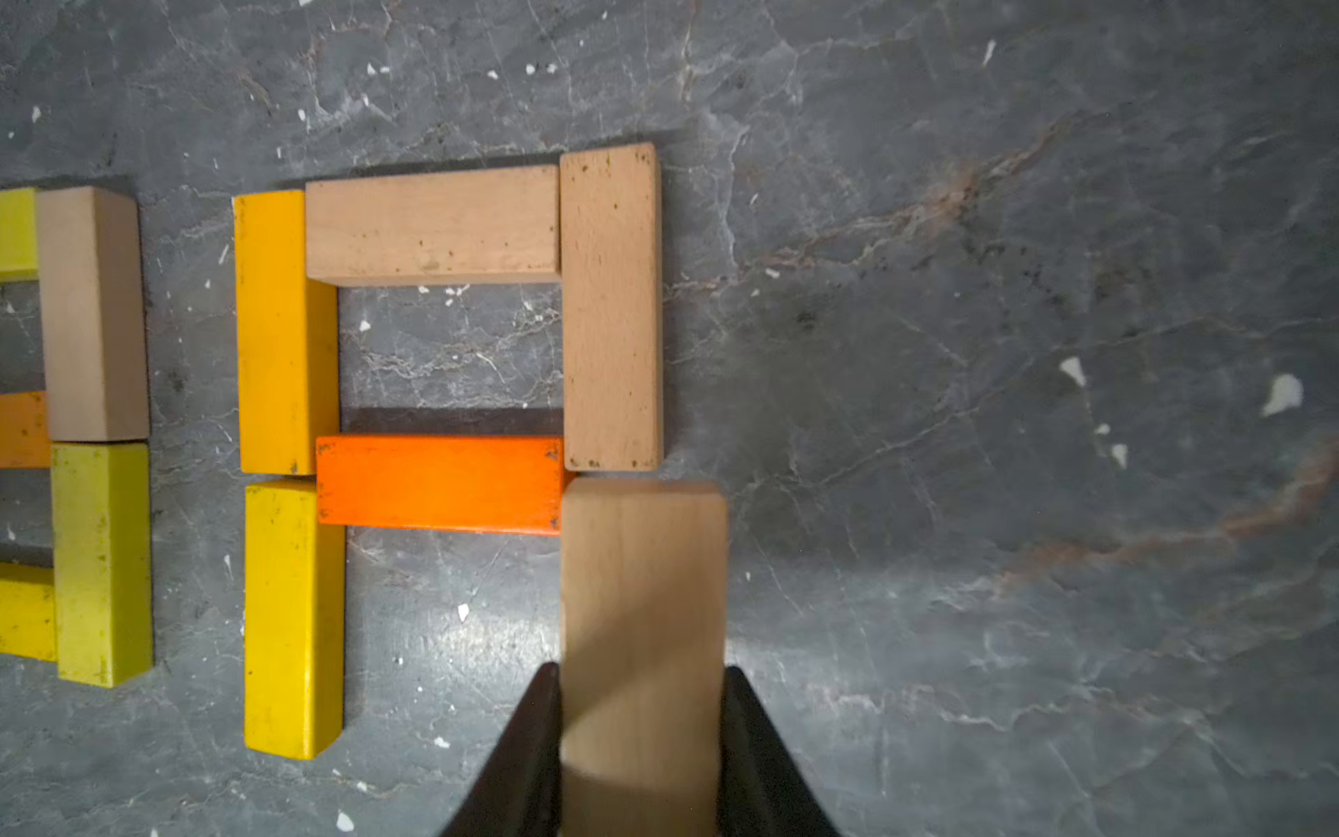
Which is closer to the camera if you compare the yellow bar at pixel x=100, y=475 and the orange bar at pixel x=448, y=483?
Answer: The orange bar
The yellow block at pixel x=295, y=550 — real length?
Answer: About 0.093 m
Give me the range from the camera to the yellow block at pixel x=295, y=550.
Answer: About 0.164 m
